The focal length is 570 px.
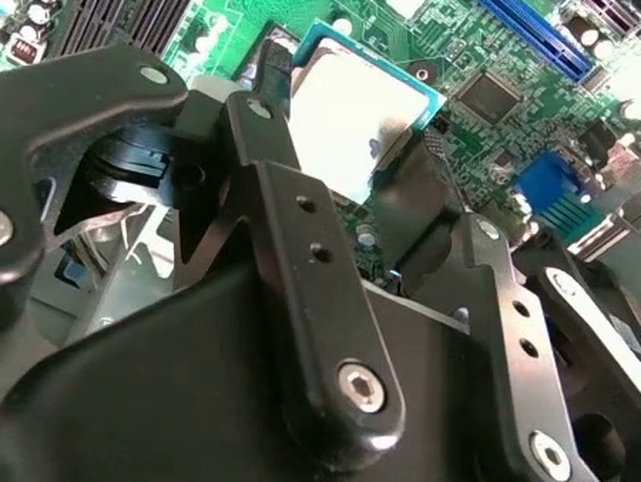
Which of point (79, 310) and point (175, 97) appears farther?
point (79, 310)

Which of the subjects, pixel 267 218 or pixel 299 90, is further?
pixel 299 90

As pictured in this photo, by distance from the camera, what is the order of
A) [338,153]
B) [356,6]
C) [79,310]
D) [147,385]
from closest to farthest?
[147,385] → [338,153] → [356,6] → [79,310]

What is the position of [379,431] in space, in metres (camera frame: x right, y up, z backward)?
(0.007, -0.022, -0.066)

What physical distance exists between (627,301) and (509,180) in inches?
2.99

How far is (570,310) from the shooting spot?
126 millimetres

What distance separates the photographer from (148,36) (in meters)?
0.21

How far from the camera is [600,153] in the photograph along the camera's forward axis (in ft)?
0.74

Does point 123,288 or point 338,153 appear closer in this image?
point 338,153

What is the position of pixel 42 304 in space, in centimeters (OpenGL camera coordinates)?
(-15.9, -3.6, -31.6)

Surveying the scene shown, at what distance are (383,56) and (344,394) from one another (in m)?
0.18

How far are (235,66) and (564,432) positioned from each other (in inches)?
7.23

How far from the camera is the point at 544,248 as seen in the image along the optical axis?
0.20m

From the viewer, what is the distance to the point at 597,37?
0.20 metres

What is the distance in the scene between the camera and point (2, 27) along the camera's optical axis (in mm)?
209

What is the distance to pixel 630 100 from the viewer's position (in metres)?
0.23

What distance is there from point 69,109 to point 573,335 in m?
0.11

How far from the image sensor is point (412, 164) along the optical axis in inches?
5.91

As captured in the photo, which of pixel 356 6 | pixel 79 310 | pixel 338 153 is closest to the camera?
pixel 338 153

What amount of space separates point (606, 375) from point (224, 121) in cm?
9.3

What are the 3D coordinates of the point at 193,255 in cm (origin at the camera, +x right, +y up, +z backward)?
(-2.5, -0.3, -10.9)

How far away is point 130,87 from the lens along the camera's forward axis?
10.0cm

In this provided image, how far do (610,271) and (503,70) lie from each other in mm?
87
